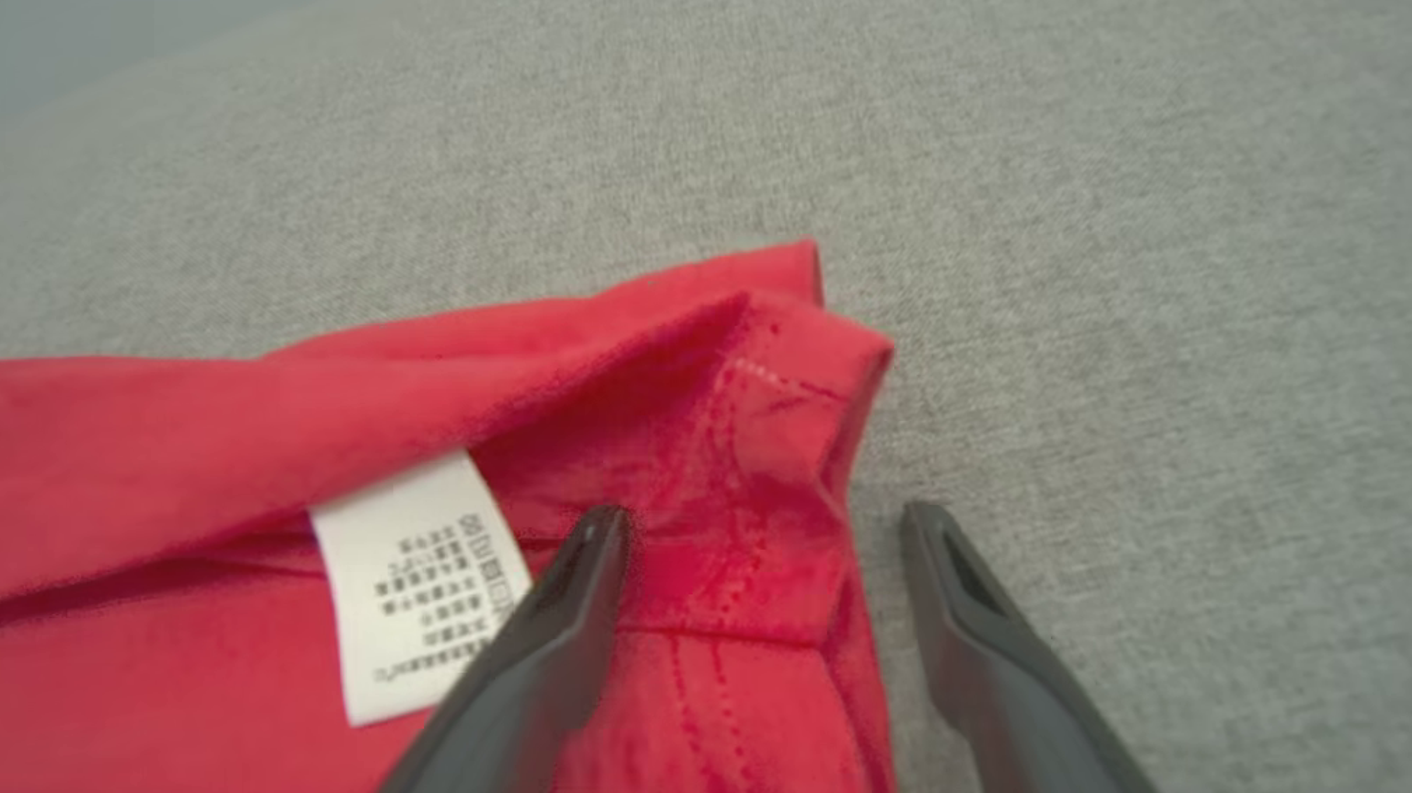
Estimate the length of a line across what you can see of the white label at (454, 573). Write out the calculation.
True size ≈ 2.9 cm
Endpoints: (337, 620), (519, 548)
Apparent size = sqrt((519 - 337)^2 + (620 - 548)^2) = 196 px
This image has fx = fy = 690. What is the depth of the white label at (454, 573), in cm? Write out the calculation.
Depth = focal length * true size / apparent size = 690 * 2.9 / 196 = 10.2 cm
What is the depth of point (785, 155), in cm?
14.2
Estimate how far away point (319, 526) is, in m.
0.108
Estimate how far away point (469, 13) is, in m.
0.210
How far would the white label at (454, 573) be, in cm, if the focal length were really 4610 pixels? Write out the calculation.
Depth = focal length * true size / apparent size = 4610 * 2.9 / 196 = 68.2 cm
